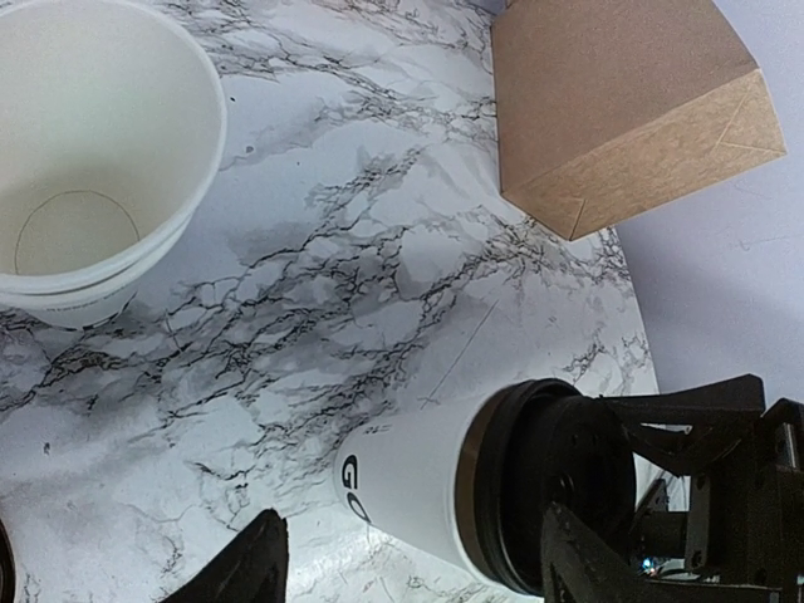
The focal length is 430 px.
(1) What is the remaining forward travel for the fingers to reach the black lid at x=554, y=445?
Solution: 3.7 centimeters
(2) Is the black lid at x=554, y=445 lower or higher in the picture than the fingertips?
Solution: higher
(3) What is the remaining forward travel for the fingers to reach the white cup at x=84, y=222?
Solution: 9.0 centimeters
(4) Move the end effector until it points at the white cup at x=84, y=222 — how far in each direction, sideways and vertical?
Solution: 14.7 centimeters left, 6.0 centimeters up
